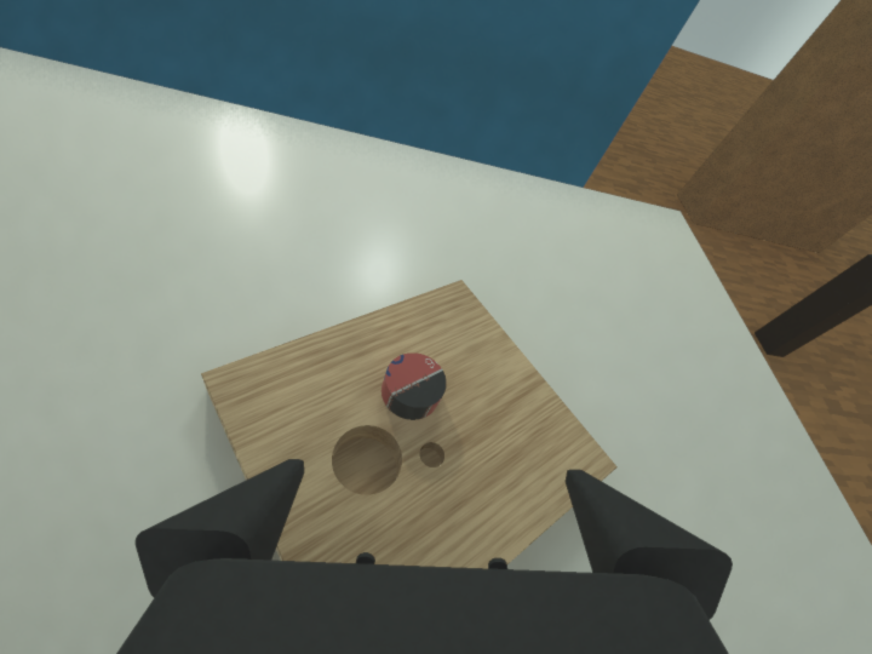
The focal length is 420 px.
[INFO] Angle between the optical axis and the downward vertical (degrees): 40
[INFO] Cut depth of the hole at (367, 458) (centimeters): 1.6
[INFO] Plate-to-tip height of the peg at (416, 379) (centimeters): 1.4
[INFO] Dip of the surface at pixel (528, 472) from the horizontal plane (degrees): 0
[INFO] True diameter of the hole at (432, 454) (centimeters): 1.3
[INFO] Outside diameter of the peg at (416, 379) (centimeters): 3.1
